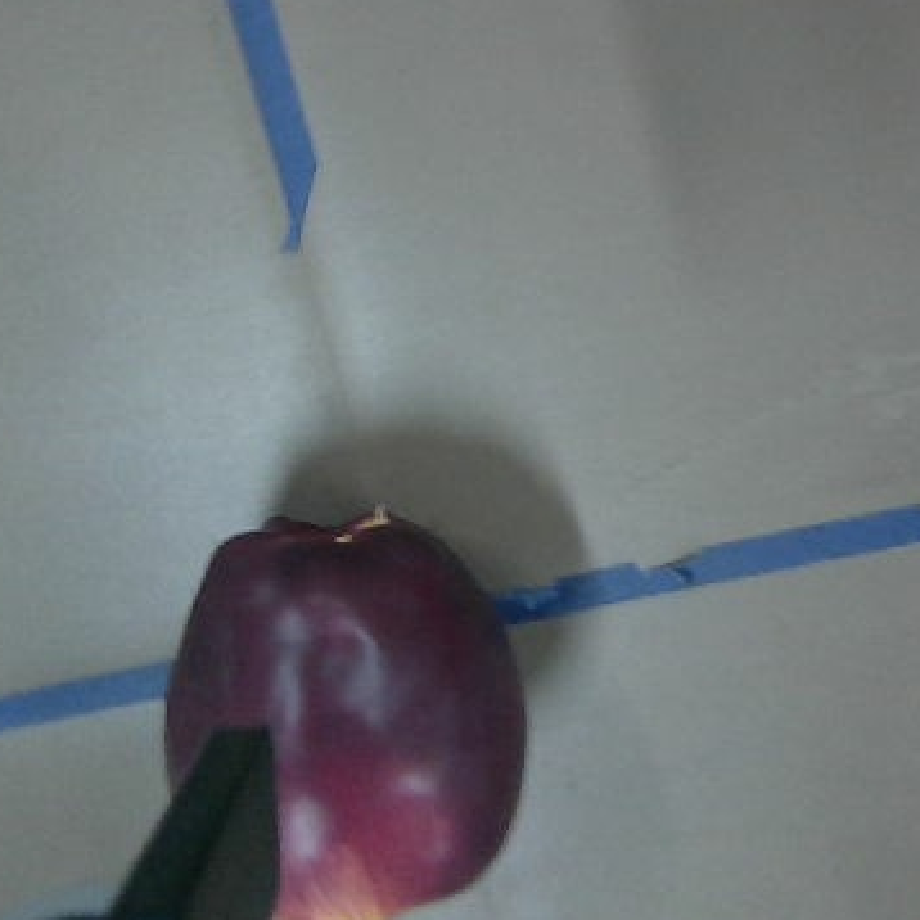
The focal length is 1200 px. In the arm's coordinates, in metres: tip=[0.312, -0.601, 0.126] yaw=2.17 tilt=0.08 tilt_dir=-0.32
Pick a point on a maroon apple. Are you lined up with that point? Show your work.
Maroon apple: at (350, 638)
Where the gripper would land: (625, 471)
Offset right in the image ≈ -0.058 m
Offset up in the image ≈ -0.022 m
Image right, in the arm's axes = (cos(yaw), sin(yaw)) = (cos(2.17), sin(2.17)) = (-0.564, 0.826)
Image up, in the arm's axes = (-sin(yaw), cos(yaw)) = (-0.826, -0.564)
Move = offset right · image right + offset up · image up = -0.058 · (-0.564, 0.826) + (-0.022) · (-0.826, -0.564) = (0.051, -0.036) m
New position = tip + move = (0.312, -0.601) + (0.051, -0.036) = (0.363, -0.637) m
Length of the move = √(0.051² + (-0.036)²) = 0.062 m
Lined up (within 0.02 m)? 0.062 ≥ 0.02, so no
